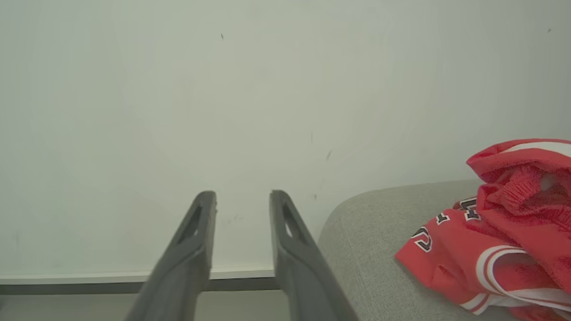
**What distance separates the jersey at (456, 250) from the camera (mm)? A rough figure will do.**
~271 millimetres

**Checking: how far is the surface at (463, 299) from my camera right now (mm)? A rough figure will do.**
~266 millimetres

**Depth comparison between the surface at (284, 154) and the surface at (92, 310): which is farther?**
The surface at (92, 310)

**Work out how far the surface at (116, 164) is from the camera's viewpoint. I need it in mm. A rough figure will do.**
~652 millimetres

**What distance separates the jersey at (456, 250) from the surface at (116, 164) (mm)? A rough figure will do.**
~646 millimetres

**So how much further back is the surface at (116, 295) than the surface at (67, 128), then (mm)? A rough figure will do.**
~163 millimetres

